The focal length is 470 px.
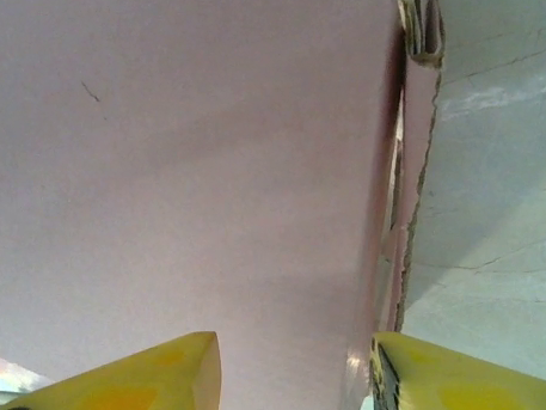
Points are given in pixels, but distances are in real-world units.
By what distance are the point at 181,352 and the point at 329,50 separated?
6.8cm

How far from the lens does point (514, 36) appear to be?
0.329ft

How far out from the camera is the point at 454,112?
11.8cm

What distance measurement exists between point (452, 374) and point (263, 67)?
73 millimetres

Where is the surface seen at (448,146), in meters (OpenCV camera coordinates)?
(0.048, -0.016, 0.125)

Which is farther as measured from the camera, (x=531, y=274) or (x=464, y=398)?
(x=531, y=274)

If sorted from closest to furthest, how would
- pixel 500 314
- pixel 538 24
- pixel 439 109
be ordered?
pixel 538 24
pixel 439 109
pixel 500 314

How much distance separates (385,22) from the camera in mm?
97

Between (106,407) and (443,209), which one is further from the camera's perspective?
(443,209)

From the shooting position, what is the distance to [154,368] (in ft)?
0.256

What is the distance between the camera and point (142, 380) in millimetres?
74

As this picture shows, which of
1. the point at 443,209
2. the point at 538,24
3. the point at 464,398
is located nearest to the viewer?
the point at 464,398

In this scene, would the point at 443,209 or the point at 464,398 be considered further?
the point at 443,209

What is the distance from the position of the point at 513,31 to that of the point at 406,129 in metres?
0.032

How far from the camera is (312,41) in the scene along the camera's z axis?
0.334 ft

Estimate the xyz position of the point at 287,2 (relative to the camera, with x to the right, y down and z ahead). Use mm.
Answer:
(3, -46, 104)

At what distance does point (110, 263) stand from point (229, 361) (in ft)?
0.154

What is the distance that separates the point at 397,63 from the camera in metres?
0.100

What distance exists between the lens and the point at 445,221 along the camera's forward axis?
0.467 feet

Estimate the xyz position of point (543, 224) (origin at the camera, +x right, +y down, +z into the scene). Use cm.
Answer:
(7.6, 0.5, 13.0)

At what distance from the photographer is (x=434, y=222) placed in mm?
144

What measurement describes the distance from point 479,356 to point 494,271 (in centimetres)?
4.9
